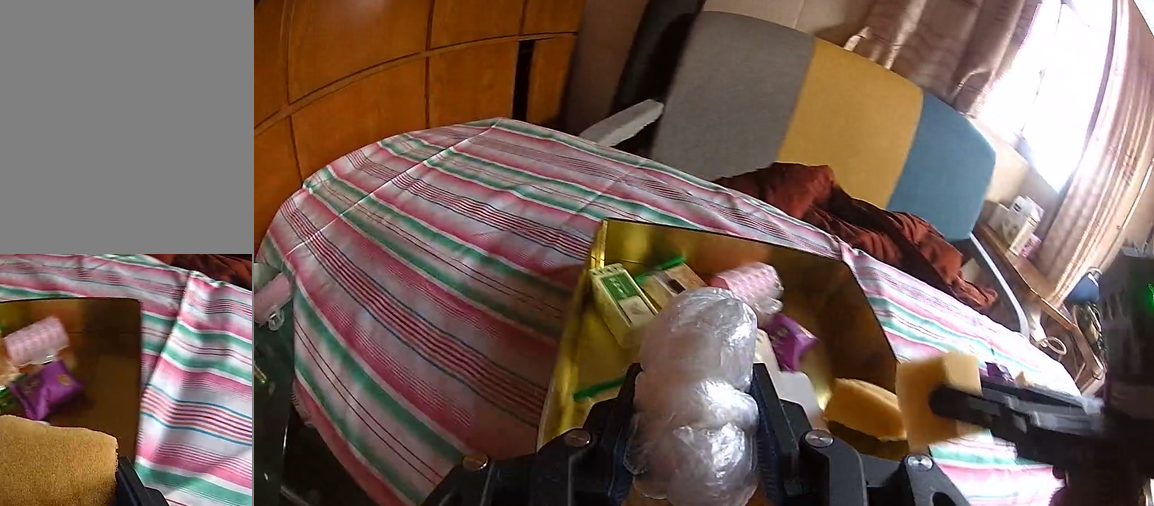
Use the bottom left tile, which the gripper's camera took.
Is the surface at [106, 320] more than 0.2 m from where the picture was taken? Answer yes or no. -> yes
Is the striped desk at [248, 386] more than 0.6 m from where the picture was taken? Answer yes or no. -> no
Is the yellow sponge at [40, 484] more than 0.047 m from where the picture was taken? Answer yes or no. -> yes
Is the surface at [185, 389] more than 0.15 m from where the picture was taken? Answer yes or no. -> yes
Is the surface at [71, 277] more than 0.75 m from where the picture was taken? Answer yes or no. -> no
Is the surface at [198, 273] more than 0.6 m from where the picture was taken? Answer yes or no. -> no
